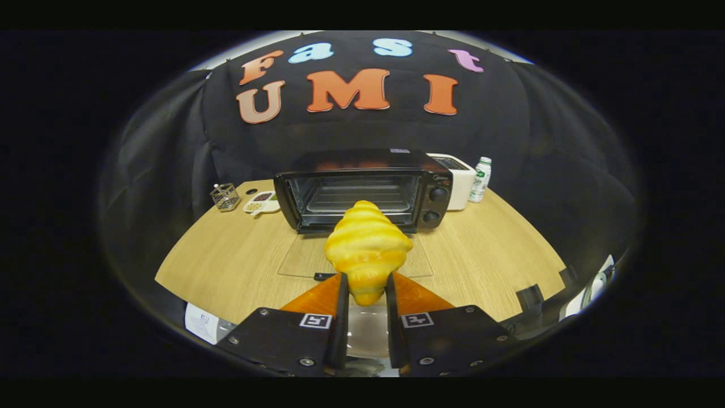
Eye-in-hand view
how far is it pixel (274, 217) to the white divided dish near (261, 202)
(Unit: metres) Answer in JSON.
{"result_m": 0.126}

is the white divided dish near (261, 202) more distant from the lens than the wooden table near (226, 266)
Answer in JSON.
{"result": true}

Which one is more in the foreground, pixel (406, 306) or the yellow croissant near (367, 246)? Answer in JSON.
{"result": "pixel (406, 306)"}

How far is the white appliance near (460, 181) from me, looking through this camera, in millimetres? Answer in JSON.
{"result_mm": 327}

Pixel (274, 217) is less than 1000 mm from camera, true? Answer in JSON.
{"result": true}

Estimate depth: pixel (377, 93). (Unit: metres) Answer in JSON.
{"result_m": 0.558}

